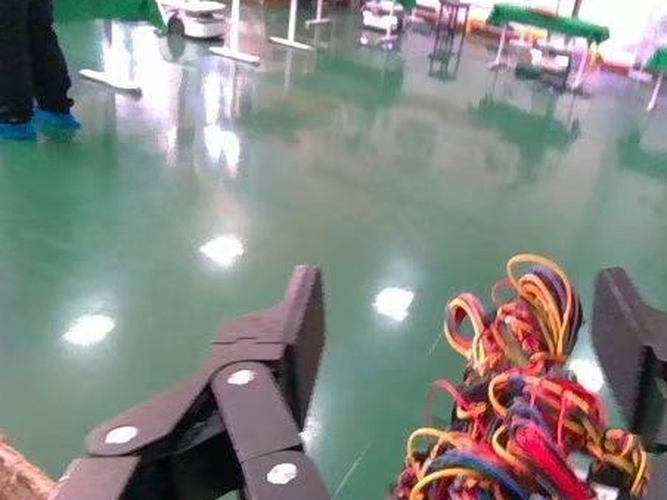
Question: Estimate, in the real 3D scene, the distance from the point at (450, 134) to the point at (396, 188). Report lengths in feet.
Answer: About 3.5 feet apart.

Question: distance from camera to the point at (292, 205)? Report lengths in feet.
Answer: Close to 10.2 feet.

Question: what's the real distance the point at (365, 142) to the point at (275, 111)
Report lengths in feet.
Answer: It's about 2.3 feet.

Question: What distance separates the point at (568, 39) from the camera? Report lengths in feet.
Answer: 22.1 feet or so.

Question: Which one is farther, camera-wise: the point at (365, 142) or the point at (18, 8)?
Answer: My answer is the point at (365, 142).

